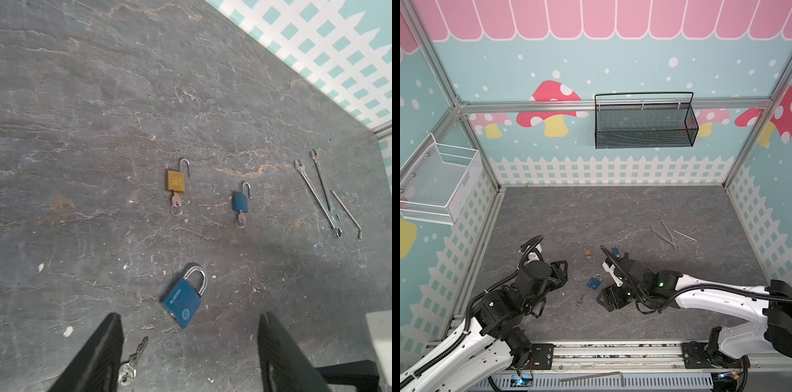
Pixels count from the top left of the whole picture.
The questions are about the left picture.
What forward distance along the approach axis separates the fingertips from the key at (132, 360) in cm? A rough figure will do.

9 cm

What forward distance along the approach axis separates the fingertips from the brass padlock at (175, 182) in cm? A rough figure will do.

23 cm

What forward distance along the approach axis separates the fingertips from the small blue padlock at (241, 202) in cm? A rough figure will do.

27 cm

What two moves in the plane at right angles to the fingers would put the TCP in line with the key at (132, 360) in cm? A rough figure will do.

5 cm left, 17 cm down

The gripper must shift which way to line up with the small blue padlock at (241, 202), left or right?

right

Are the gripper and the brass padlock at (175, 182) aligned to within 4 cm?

no

